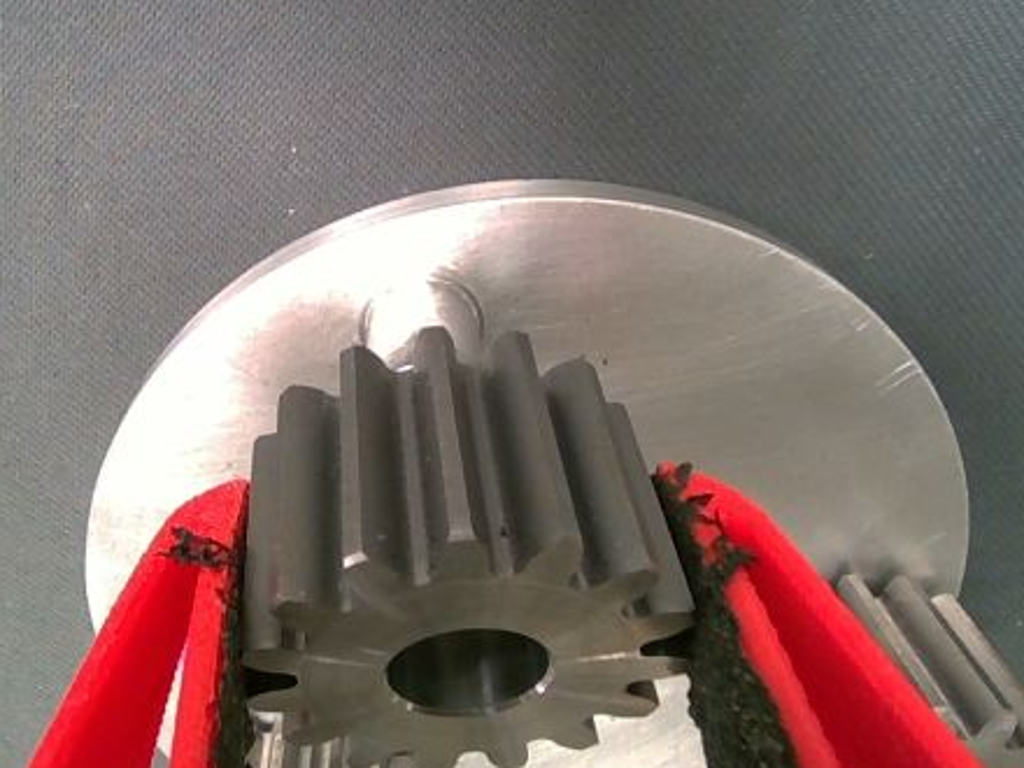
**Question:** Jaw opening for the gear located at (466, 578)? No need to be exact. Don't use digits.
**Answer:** Four centimetres

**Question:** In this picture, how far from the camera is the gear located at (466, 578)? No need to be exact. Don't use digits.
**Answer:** Eight centimetres

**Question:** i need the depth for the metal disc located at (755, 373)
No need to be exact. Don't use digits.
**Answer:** Twelve centimetres

